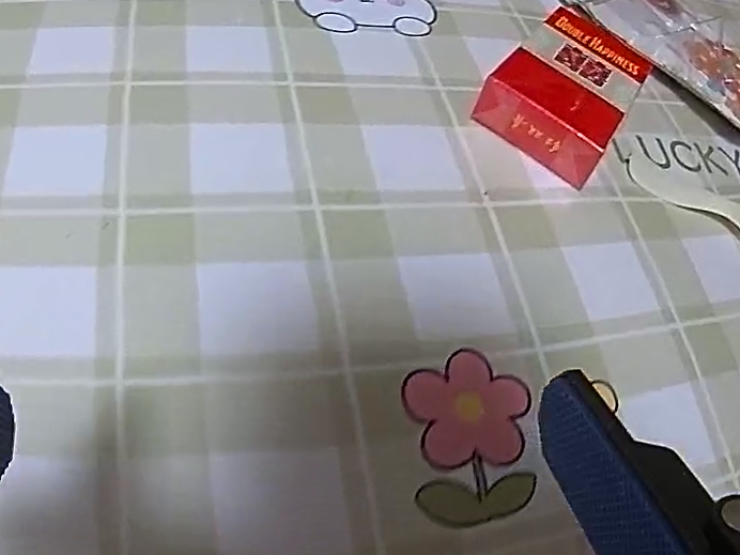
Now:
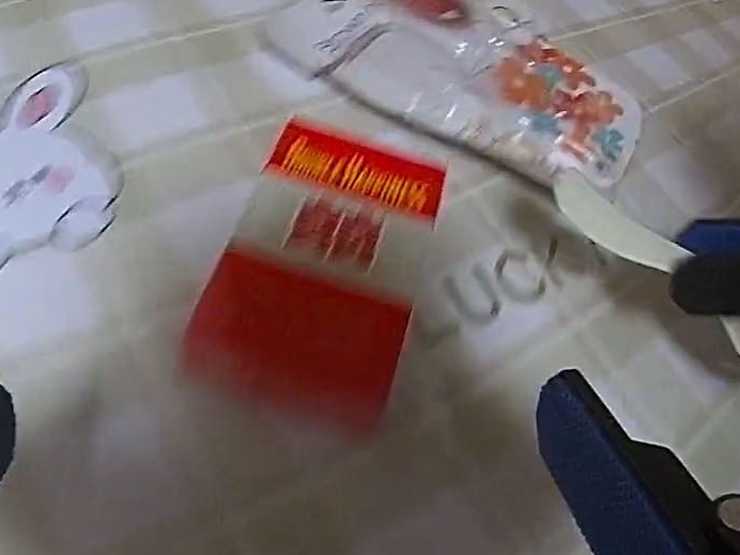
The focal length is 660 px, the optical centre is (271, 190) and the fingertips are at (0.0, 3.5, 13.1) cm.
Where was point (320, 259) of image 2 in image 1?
[573, 72]
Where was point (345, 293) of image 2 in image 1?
[586, 91]
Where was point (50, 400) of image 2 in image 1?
[380, 102]
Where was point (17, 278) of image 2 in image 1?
[367, 38]
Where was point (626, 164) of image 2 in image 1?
out of view
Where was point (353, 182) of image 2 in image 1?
[596, 47]
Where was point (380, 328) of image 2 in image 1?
[602, 116]
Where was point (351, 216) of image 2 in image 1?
[593, 61]
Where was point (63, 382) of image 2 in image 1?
[391, 96]
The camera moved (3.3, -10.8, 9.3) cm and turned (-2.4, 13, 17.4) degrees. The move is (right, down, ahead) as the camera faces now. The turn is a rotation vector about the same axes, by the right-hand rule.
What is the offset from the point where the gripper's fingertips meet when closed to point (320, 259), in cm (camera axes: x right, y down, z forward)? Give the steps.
Same point in image 1: (573, 72)
Lens distortion: too large to triangulate
Depth ≈ 18.3 cm
Right of the camera = (x − centre x) × depth ÷ focal length = (320 − 271) × 18.3 ÷ 660 = 1.4 cm
Down from the camera = (y − centre y) × depth ÷ focal length = (259 − 190) × 18.3 ÷ 660 = 1.9 cm
From the fingertips = (right, down, depth) − fingertips = (1.4, 1.9, 18.3) − (0.0, 3.5, 13.1) = (1.4, -1.6, 5.2) cm
Between the fingers? no
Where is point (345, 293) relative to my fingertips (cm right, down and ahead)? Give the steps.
Same point in image 1: (586, 91)
Lens distortion: too large to triangulate
Depth ≈ 17.7 cm
Right of the camera = (x − centre x) × depth ÷ focal length = (345 − 271) × 17.7 ÷ 660 = 2.0 cm
Down from the camera = (y − centre y) × depth ÷ focal length = (293 − 190) × 17.7 ÷ 660 = 2.8 cm
From the fingertips = (right, down, depth) − fingertips = (2.0, 2.8, 17.7) − (0.0, 3.5, 13.1) = (2.0, -0.7, 4.6) cm
Between the fingers? no
